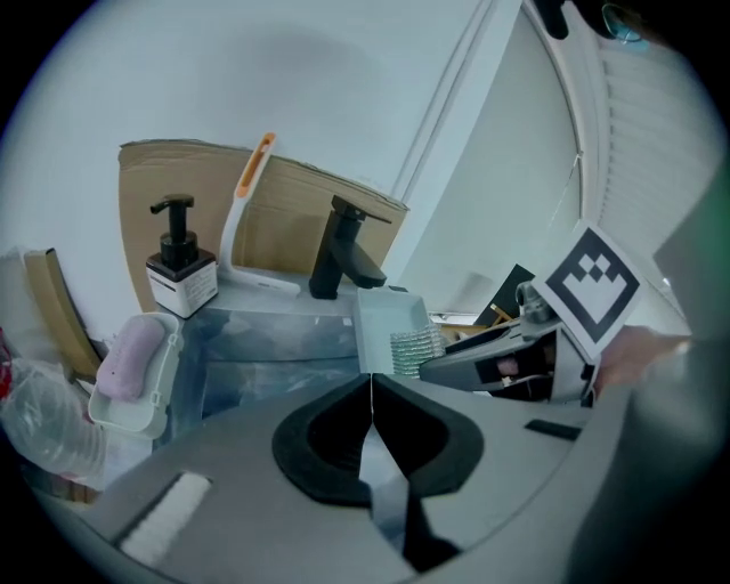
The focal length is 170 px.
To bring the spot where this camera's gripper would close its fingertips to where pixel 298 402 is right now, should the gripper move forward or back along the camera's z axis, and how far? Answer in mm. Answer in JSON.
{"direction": "back", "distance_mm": 41}

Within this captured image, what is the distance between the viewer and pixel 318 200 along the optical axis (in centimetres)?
29.6

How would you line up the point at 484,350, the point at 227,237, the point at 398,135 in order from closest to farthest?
the point at 484,350 < the point at 227,237 < the point at 398,135

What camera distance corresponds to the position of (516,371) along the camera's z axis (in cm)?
9.3

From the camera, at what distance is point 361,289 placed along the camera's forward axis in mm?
285

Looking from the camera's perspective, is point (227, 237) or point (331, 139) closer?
point (227, 237)

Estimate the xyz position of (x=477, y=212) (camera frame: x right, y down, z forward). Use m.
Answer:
(0.559, -0.393, 0.739)

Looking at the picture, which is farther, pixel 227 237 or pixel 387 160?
pixel 387 160

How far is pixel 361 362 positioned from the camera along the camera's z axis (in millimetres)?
264

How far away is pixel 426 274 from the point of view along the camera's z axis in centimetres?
86.7

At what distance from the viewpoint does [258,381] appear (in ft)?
0.843

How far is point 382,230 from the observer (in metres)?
0.378

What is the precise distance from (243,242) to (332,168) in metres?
0.225

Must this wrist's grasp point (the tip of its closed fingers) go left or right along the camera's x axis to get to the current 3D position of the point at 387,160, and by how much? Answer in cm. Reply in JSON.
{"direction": "right", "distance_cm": 3.7}

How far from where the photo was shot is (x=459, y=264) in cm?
91.6

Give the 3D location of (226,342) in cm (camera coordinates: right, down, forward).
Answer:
(-22.9, 8.6, 23.1)

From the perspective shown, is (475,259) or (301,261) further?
(475,259)

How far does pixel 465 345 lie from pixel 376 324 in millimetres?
166

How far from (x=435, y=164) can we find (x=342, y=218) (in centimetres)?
29.1

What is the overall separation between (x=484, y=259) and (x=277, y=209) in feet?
3.851

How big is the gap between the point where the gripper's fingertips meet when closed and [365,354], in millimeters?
147

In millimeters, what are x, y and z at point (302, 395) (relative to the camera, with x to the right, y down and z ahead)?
(-32, 53, 76)

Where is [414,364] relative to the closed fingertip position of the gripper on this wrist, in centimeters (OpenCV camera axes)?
(4.3, 2.5, 6.0)

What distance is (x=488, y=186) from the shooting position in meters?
0.662

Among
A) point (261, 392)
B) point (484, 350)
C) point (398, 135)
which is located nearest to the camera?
point (484, 350)

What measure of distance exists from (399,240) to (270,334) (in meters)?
0.358

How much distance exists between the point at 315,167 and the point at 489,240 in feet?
3.495
